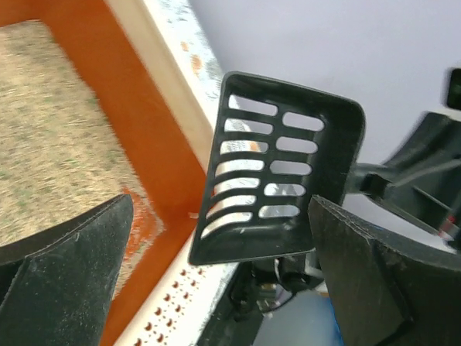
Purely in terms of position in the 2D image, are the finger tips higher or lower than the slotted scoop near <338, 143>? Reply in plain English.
In the 2D image, the finger tips appear lower than the slotted scoop near <338, 143>.
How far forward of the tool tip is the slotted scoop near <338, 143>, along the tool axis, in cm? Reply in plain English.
The approach depth from the fingertips to the slotted scoop near <338, 143> is about 5.6 centimeters.
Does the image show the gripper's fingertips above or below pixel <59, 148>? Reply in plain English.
In the image, the gripper's fingertips are below pixel <59, 148>.
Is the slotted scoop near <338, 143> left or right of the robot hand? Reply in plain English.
Compared with the jaws, the slotted scoop near <338, 143> is off to the right.
